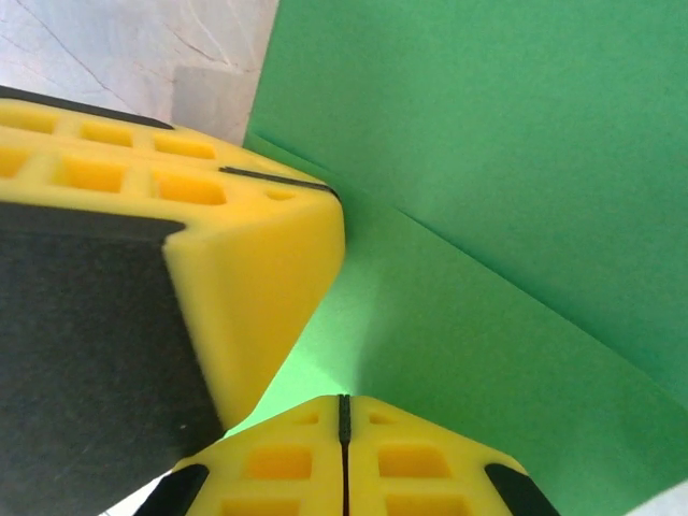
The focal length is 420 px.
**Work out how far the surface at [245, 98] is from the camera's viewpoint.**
87mm

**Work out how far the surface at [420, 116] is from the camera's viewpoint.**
70mm

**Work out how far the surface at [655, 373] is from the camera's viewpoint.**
66mm

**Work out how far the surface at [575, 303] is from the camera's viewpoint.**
69mm

